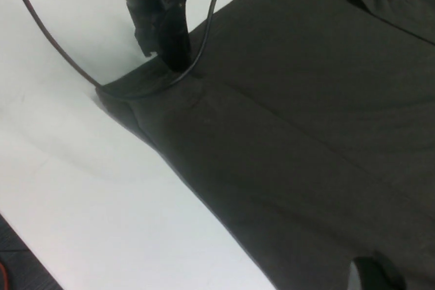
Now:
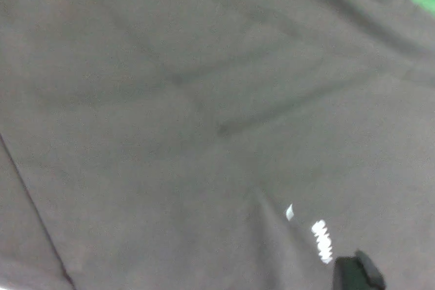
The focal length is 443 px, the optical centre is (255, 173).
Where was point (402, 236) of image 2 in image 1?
out of view
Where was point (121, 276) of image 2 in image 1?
[361, 232]
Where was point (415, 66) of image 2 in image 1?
out of view
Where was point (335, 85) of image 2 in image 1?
out of view
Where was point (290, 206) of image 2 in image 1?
out of view
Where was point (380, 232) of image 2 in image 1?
out of view
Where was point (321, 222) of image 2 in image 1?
out of view
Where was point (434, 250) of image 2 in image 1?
out of view
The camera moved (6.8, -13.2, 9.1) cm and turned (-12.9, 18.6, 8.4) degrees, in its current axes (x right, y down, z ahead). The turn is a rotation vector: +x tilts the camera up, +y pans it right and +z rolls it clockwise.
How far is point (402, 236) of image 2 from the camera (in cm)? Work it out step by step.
Match in image 1: out of view, so can't triangulate
Depth ≈ 42.9 cm
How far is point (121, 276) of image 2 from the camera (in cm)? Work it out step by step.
Match in image 1: (361, 232)
Lens distortion: small
Without the rotation = (361, 232) rotated by (12.9, -18.6, -8.4) degrees = (215, 126)
Disparity in y = 126 - 276 = -150 px
Pixels from centre = 126 - 173 = -47 px
Depth = (focal length × move down - pixels from centre × move ahead) / disparity = (443 × (-13.2) - (-47) × 9.1) / (-150) = (-5847.6 - (-427.7)) / (-150) = -5419.9 / (-150) = 36.1 cm
